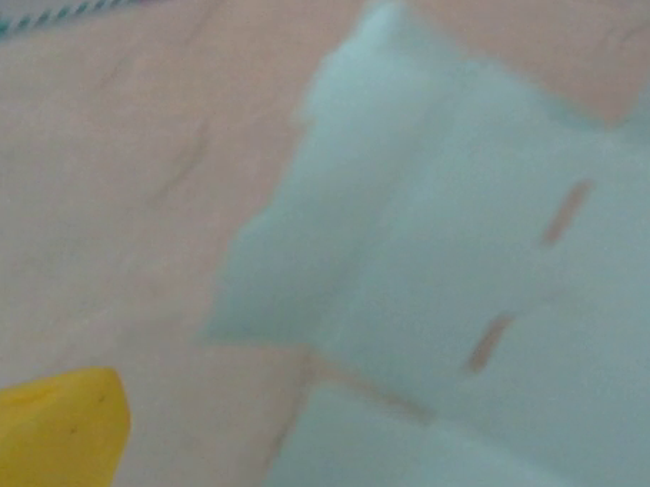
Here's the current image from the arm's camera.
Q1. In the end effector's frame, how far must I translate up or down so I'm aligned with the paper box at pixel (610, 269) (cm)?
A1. You'd move 2.0 centimeters down.

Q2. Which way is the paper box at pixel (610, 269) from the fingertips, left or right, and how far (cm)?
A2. About 6.0 centimeters to the right, I think.

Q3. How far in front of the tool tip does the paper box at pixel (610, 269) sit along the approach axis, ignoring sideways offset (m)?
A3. The paper box at pixel (610, 269): 0.066 meters.

